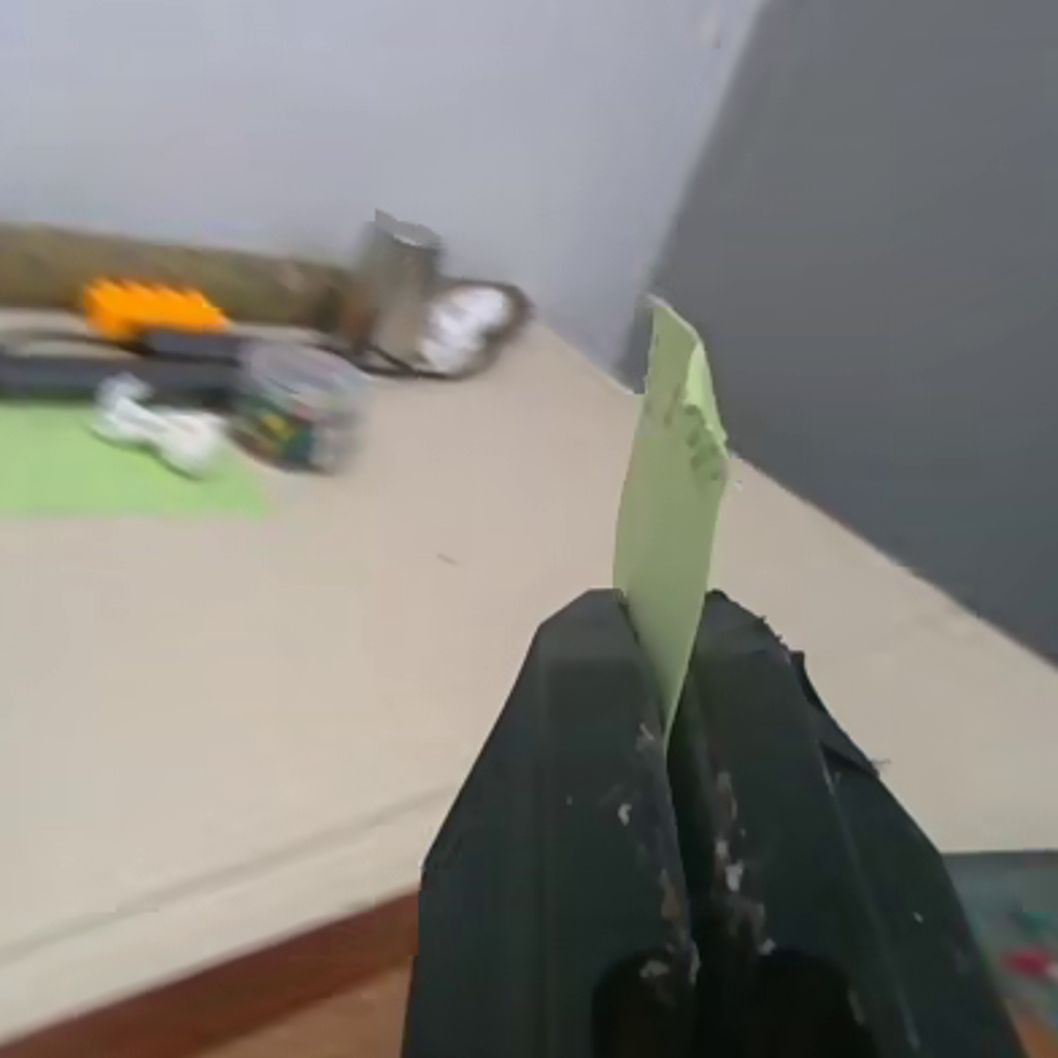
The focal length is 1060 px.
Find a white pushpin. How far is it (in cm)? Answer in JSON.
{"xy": [184, 441], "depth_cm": 45.4}
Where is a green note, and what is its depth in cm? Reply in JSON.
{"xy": [665, 603], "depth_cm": 7.8}
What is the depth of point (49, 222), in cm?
57.6
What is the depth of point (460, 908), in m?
0.061
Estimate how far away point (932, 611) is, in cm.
64.0
